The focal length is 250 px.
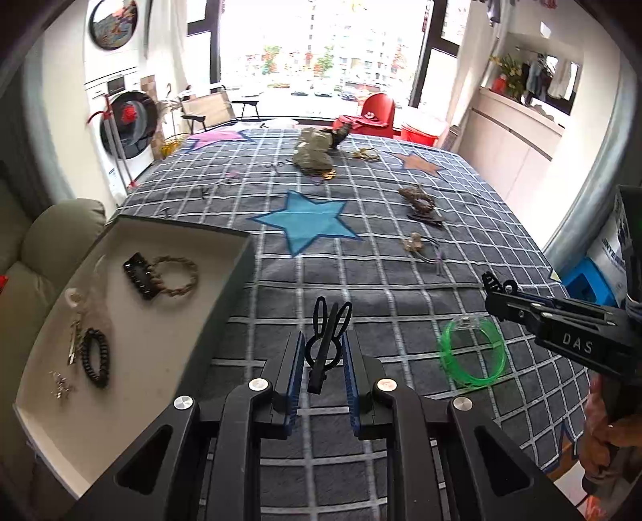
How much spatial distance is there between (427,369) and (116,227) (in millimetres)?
389

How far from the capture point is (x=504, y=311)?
0.153 meters

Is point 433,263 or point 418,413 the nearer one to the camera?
point 418,413

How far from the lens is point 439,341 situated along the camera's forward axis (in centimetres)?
21.0

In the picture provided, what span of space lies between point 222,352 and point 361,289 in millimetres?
142

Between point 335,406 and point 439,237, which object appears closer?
point 335,406

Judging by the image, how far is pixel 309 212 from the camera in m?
0.316

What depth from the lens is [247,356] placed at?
0.186m

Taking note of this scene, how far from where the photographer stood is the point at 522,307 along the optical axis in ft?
0.440

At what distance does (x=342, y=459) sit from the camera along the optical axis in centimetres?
13.9

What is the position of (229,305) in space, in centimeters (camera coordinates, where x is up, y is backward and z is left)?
(-2.6, -19.9, 8.0)

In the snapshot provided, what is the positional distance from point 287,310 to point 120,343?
0.168 m

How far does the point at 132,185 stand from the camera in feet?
3.185

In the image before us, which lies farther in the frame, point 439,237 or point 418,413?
point 439,237

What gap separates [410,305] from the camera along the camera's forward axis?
232 mm

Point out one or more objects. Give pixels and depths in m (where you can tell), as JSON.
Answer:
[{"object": "open grey tray", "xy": [161, 333], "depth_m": 0.182}, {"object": "checked blanket", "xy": [361, 273], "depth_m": 0.256}, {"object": "black rabbit-shaped hair clip", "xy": [327, 341], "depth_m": 0.126}, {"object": "green bangle", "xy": [472, 353]}, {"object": "braided bracelet", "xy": [183, 277]}, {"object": "black coil hair tie", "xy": [96, 357]}]

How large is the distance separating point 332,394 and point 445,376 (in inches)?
4.00

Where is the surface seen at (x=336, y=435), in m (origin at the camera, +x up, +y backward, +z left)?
(-0.117, -0.152, -0.009)
